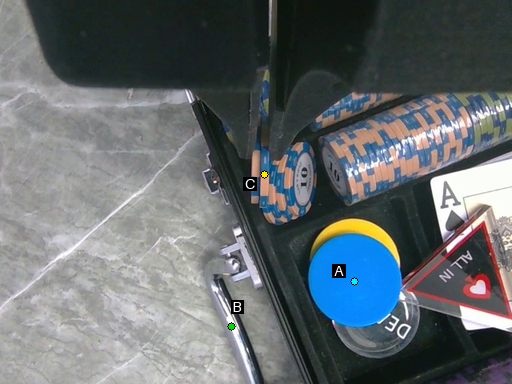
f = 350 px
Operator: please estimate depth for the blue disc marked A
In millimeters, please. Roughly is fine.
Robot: around 187 mm
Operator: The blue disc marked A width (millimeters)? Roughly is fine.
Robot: around 49 mm
